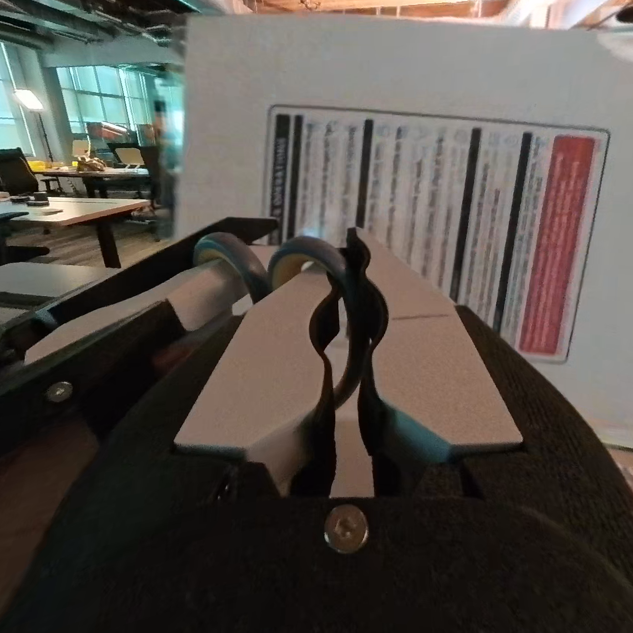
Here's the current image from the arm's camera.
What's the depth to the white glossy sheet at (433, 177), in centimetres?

18.4 cm

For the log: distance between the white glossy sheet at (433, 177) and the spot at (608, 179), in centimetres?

9.0 cm

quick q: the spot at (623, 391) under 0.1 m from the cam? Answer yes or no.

No

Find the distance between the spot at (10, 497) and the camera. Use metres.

0.119 m

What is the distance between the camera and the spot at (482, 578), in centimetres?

4.8 cm

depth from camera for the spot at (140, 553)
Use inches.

2.1 in

